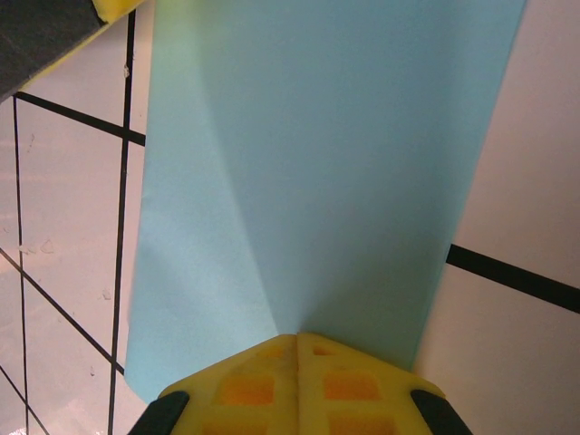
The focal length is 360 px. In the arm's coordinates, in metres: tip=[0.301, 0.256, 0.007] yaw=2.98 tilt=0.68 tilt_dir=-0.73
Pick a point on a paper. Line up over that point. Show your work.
Paper: at (317, 163)
Spot straight below the gripper: (300, 351)
Offset right in the picture ≈ 0.007 m
Offset up in the picture ≈ 0.049 m
Picture right, in the arm's axes = (cos(yaw), sin(yaw)) = (cos(2.98), sin(2.98)) = (-0.987, 0.161)
Picture up, in the arm's axes = (-sin(yaw), cos(yaw)) = (-0.161, -0.987)
Move = offset right × picture right + offset up × picture up = 0.007 × (-0.987, 0.161) + 0.049 × (-0.161, -0.987) = (-0.015, -0.047) m
Goal = tip + move = (0.301, 0.256) + (-0.015, -0.047) = (0.286, 0.209) m
Distance to move = √((-0.015)² + (-0.047)²) = 0.049 m
Lined up to begin with (within 0.02 m)? 0.049 ≥ 0.02, so no
